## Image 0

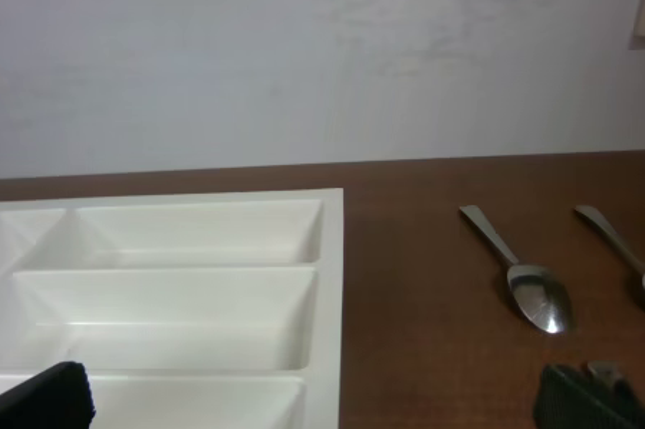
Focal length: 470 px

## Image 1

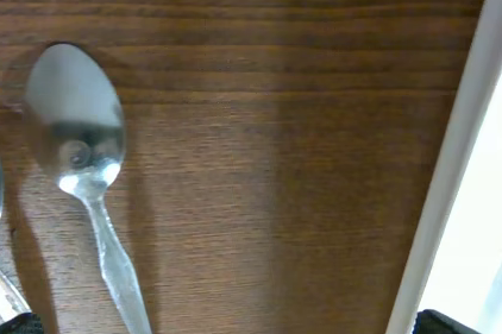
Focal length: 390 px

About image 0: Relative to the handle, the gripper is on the left.
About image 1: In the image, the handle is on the left.
